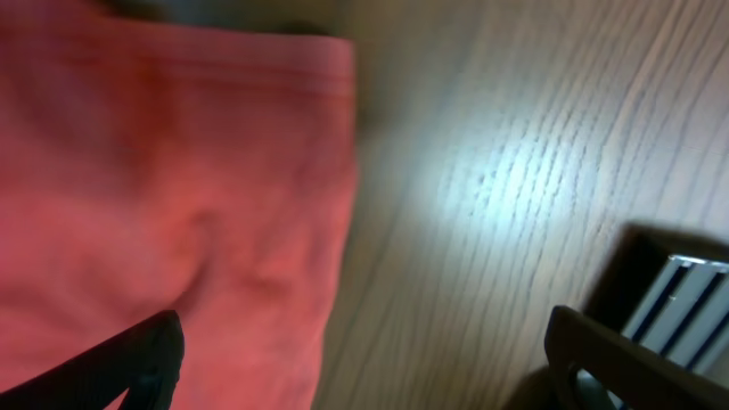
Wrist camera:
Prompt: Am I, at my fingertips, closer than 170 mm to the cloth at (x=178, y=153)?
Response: Yep

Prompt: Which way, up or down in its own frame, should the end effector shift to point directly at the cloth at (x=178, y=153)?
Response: Up

